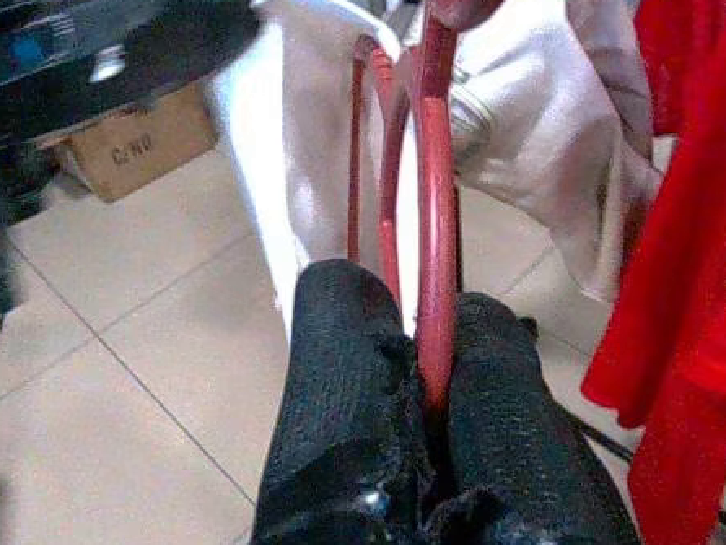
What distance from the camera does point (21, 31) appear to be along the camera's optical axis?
5.70 inches

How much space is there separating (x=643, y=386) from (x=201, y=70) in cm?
62.8

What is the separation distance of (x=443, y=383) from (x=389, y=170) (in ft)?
0.274

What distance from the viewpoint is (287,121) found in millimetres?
165

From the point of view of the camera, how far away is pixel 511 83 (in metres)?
0.479

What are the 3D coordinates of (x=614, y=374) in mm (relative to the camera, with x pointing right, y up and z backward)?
(260, -106, -678)

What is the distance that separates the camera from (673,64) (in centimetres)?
58.1

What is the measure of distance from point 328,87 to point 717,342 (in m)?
0.293

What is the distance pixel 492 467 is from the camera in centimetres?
6.1

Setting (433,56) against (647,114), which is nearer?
(433,56)

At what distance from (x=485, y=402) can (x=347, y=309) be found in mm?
20

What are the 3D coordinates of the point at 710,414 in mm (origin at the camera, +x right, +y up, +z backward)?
(278, -113, -524)

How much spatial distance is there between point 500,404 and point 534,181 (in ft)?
1.662

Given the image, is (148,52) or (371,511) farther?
(148,52)

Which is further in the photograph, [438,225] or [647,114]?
[647,114]

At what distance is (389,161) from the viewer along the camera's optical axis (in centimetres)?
14.7

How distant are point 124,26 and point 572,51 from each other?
1.233 ft

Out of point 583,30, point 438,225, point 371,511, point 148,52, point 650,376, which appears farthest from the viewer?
point 650,376

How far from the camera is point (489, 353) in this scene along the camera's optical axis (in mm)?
74

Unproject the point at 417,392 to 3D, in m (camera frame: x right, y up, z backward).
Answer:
(0.006, -0.013, -0.069)

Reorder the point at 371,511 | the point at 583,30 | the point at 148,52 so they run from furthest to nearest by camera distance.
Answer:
the point at 583,30
the point at 148,52
the point at 371,511

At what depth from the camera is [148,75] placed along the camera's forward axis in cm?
15.7

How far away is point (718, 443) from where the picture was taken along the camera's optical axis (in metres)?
0.535
